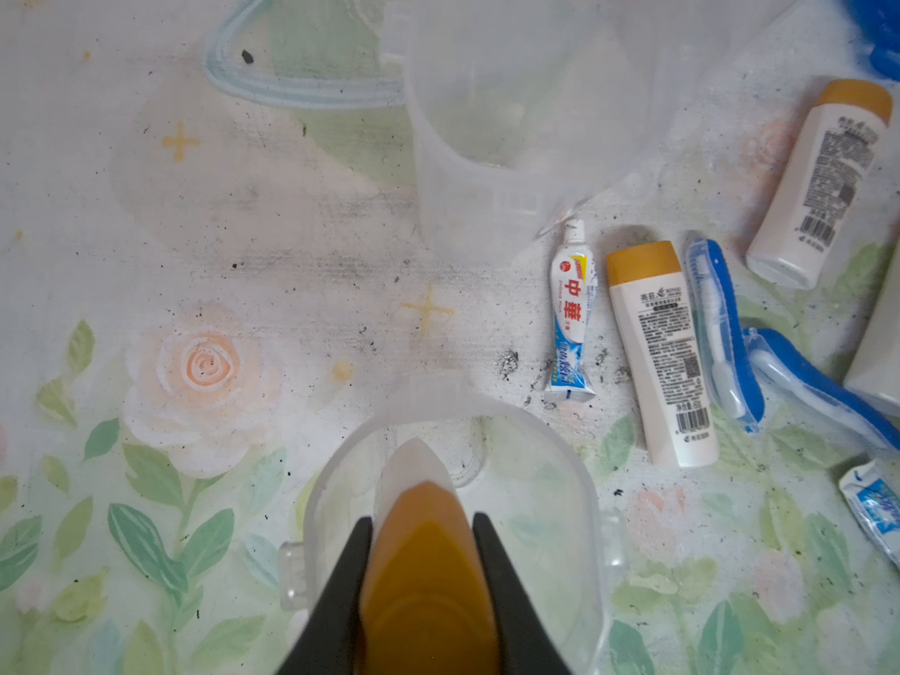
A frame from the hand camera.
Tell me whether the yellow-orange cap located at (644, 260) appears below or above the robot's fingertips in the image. above
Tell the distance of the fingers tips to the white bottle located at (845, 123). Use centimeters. 31.6 cm
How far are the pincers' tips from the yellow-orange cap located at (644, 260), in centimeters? 19.3 cm
